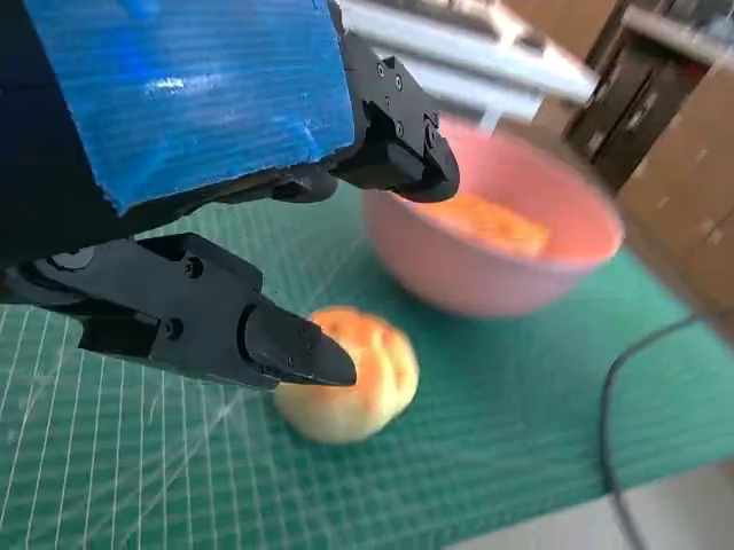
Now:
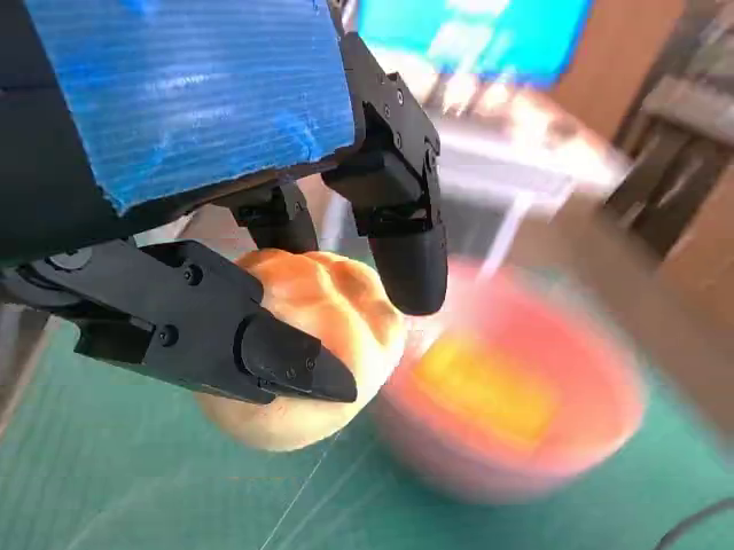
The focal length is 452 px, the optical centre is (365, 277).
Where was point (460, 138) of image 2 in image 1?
[440, 34]
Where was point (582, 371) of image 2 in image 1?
[570, 211]
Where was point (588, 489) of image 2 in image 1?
[569, 320]
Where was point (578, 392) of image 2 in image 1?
[567, 229]
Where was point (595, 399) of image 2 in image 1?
[583, 231]
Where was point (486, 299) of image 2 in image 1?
[480, 151]
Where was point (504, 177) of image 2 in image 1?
[481, 80]
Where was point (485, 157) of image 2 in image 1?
[464, 57]
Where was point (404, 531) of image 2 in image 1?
hidden
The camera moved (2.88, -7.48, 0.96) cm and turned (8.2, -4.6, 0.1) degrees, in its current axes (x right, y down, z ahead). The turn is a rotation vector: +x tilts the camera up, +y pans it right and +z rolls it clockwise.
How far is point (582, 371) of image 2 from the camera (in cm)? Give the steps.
Same point in image 1: (570, 211)
Lens distortion: small
Without the rotation = (570, 211) rotated by (-8.2, 4.6, -0.1) degrees = (613, 274)
Parallax in y = 274 - 371 = -97 px
Pixels from centre = 274 - 277 = -3 px
Depth = (focal length * move down - pixels from centre * move ahead) / parallax = (452 * (-7.48) - (-3) * 0.96) / (-97) = (-3380.96 - (-2.88)) / (-97) = -3378.08 / (-97) = 34.8 cm
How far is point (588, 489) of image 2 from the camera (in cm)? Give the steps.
Same point in image 1: (569, 320)
Lens distortion: small
Without the rotation = (569, 320) rotated by (-8.2, 4.6, -0.1) degrees = (620, 389)
Parallax in y = 389 - 489 = -100 px
Pixels from centre = 389 - 277 = 112 px
Depth = (focal length * move down - pixels from centre * move ahead) / parallax = (452 * (-7.48) - 112 * 0.96) / (-100) = (-3380.96 - 107.52) / (-100) = -3488.48 / (-100) = 34.9 cm
